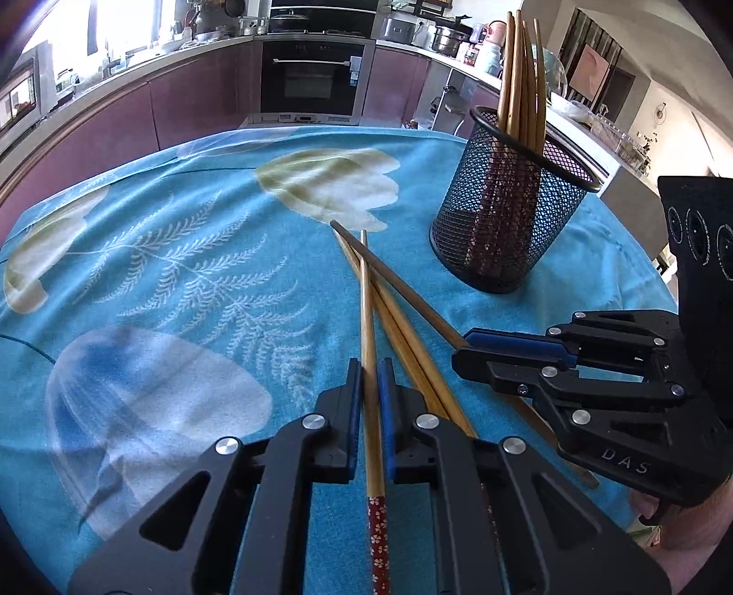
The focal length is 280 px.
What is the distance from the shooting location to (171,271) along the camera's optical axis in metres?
0.139

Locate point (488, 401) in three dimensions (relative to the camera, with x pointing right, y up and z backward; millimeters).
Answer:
(62, -55, -131)

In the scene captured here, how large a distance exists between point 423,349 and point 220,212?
163 mm

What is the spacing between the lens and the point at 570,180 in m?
0.101

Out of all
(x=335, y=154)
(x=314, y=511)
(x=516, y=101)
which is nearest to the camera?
(x=314, y=511)

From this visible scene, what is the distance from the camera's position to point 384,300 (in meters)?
0.153

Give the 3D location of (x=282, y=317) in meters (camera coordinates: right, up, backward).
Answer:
(-0.044, -0.011, -0.140)

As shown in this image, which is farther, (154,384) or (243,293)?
(243,293)

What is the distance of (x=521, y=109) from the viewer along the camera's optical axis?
137 millimetres

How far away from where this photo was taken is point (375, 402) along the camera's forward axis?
11.1 cm

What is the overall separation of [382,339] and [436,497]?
0.304 feet

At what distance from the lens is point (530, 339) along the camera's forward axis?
0.391ft

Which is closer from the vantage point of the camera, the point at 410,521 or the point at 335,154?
the point at 410,521

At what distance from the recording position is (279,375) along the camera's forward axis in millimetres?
122

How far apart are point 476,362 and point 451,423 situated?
0.175 ft

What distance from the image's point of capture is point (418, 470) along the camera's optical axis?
0.066 m

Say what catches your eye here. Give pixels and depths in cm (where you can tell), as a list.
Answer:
- mesh cup (508, 214)
- blue cloth (192, 256): 14.8 cm

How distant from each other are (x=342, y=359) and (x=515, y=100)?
19.4 centimetres
